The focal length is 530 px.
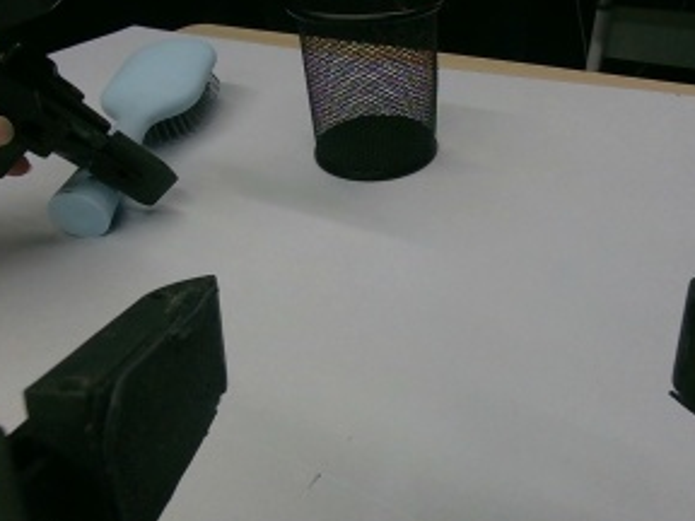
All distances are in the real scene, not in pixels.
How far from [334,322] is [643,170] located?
0.22 m

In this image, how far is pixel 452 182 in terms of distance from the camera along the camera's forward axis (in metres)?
0.32

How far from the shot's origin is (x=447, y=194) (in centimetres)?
31.1

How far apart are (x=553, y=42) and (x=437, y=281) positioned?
68.59 inches

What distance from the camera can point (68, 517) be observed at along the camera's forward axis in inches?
2.52

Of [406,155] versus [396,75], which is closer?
[396,75]

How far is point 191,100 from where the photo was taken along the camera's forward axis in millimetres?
389

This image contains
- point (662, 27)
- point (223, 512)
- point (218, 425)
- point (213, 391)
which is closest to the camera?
point (213, 391)

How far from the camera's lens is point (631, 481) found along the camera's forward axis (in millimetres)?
166

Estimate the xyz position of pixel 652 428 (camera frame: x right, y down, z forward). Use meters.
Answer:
(0.111, 0.061, 0.179)

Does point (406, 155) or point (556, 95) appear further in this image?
point (556, 95)

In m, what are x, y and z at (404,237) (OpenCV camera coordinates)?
(0.031, -0.012, 0.282)

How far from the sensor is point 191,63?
1.350 ft

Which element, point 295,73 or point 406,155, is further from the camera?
point 295,73

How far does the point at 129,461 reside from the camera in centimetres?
6.5

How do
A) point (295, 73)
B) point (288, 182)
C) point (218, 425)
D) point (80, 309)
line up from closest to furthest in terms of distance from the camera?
point (218, 425), point (80, 309), point (288, 182), point (295, 73)

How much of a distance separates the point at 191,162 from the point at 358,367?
0.22 m

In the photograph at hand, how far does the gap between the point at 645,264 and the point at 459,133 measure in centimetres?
16.9

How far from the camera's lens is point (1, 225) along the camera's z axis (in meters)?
0.33

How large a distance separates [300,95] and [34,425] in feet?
1.38

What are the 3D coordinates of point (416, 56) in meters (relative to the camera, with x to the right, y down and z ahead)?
(0.038, -0.112, 0.287)

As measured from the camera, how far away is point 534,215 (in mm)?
285

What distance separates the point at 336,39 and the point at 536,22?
1669mm
